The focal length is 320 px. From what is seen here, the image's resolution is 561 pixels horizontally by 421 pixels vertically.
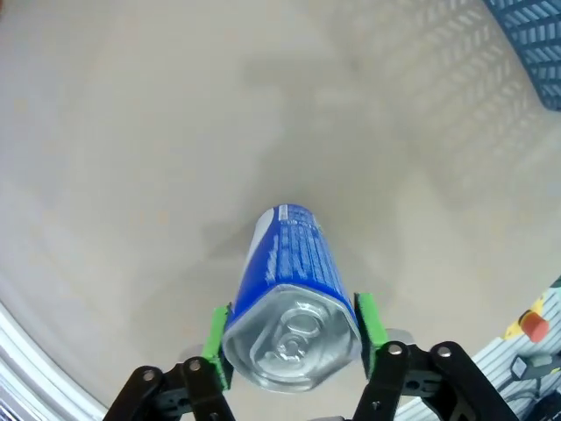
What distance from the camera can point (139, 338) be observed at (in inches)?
10.47

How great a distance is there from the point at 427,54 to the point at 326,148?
0.354 feet

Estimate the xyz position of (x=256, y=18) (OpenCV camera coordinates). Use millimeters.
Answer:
(-17, -138, 194)

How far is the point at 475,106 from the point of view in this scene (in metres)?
0.21

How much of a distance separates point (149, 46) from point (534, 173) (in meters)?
0.34

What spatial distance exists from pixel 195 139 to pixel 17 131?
0.587 ft

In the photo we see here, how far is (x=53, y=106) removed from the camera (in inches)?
8.13

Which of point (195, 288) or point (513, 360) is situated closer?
point (195, 288)

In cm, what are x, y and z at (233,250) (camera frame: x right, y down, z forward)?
(-3.6, 2.7, 24.1)

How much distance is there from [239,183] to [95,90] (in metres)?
0.14

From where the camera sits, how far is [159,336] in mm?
264

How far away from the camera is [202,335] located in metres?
0.26

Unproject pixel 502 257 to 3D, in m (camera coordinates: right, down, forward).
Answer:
(0.206, 0.039, 0.245)

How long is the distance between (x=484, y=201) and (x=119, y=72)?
30.9 centimetres

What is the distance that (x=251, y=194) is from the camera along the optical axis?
9.03 inches

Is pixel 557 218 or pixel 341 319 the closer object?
pixel 341 319

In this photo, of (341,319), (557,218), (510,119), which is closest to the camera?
(341,319)

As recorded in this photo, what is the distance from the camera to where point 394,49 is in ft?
0.65

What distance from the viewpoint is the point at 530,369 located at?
416mm

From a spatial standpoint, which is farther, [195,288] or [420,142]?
[195,288]

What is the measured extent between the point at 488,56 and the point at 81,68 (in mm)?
327

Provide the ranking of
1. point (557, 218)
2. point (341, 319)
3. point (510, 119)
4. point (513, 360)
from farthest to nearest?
1. point (513, 360)
2. point (557, 218)
3. point (510, 119)
4. point (341, 319)

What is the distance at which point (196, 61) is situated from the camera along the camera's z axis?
202 millimetres
